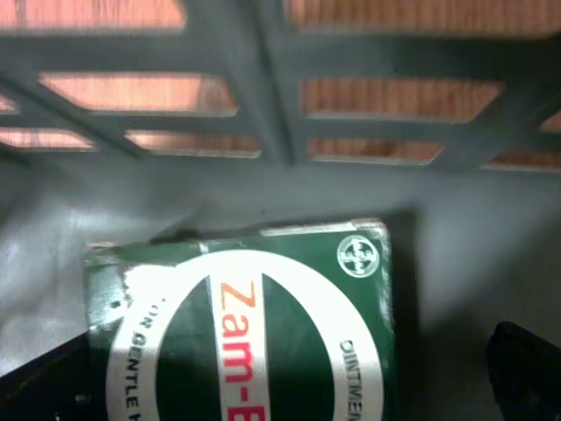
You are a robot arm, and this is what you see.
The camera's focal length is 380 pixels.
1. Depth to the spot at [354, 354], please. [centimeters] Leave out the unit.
7.2
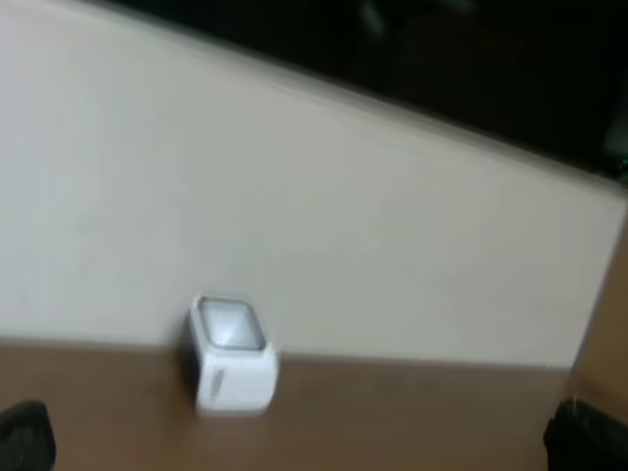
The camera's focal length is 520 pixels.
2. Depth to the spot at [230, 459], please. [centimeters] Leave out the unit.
46.9
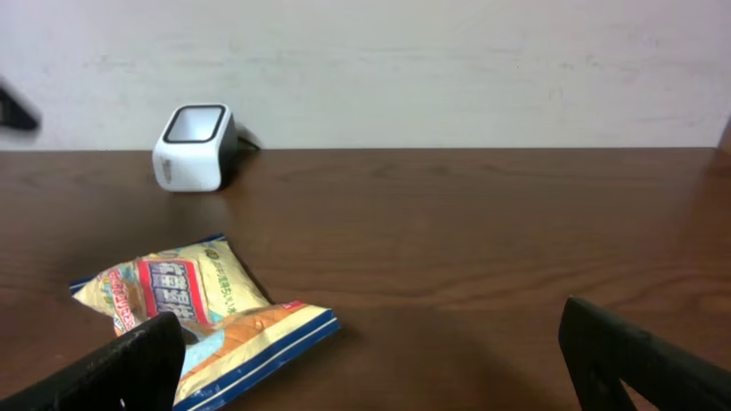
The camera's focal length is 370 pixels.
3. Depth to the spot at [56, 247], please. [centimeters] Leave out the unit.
40.0
